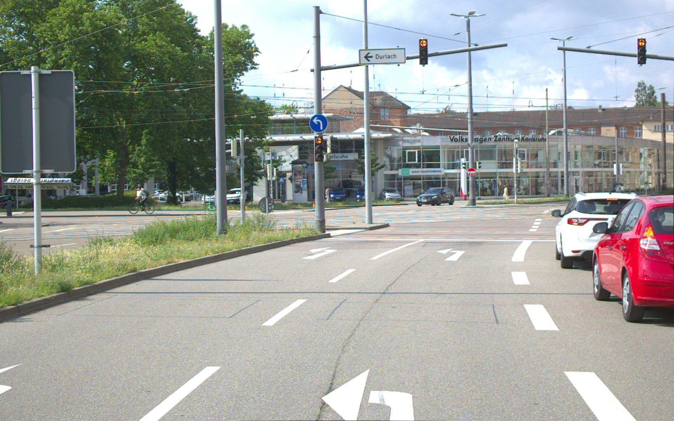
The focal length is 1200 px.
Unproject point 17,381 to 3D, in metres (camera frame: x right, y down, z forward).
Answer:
(-2.48, 1.36, 9.42)

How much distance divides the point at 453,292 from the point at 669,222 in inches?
180

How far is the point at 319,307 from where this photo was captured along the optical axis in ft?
48.8

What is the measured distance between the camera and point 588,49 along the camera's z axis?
38.1 metres

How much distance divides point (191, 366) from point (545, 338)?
399 cm

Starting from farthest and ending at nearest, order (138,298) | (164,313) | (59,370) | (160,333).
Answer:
(138,298), (164,313), (160,333), (59,370)

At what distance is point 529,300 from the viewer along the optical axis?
16117mm

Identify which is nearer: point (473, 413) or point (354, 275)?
point (473, 413)

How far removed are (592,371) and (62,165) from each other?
11316 mm

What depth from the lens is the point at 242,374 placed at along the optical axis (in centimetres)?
971

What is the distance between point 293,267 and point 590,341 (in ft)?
34.4

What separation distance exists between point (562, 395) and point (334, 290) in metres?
8.55

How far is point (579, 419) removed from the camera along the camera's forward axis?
8.06 m

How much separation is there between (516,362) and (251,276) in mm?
9382

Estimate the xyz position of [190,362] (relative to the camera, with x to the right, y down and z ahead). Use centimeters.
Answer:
(-123, 133, 1030)

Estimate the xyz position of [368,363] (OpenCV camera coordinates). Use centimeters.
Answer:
(30, 136, 1045)

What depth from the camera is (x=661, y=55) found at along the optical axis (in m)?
38.0

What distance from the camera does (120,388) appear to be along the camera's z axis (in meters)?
9.09

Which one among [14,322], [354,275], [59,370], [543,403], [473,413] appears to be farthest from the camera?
[354,275]

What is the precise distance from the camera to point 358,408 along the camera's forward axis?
8.25 m

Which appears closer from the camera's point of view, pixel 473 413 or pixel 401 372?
pixel 473 413

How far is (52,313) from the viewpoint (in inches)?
554

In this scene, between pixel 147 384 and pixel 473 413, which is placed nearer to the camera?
pixel 473 413
